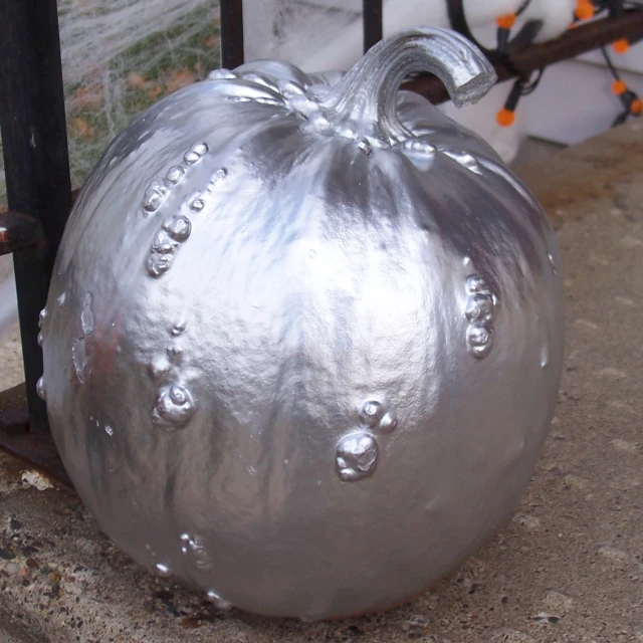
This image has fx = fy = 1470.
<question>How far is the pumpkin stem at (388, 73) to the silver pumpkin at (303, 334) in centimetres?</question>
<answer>14.7 cm</answer>
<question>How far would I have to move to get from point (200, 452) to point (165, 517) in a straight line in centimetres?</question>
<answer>4.5 cm</answer>
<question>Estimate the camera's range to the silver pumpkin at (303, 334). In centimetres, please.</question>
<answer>67.7 cm</answer>
